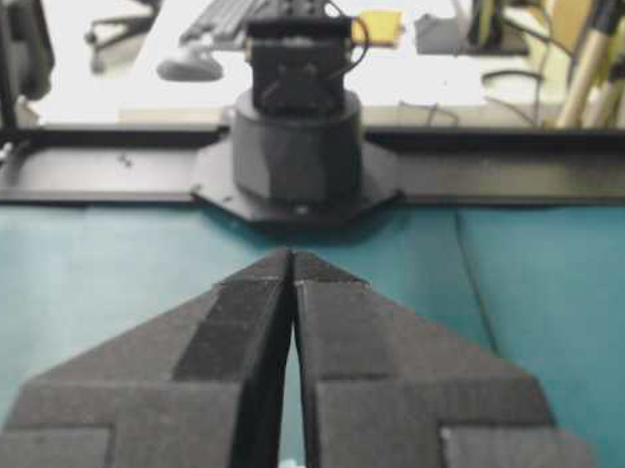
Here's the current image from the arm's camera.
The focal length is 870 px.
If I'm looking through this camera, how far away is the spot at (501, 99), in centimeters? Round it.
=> approximately 116 cm
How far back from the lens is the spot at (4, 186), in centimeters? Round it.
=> approximately 80 cm
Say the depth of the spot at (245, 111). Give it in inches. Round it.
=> approximately 28 in
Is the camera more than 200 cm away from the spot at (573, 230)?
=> no
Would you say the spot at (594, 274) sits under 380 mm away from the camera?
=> no
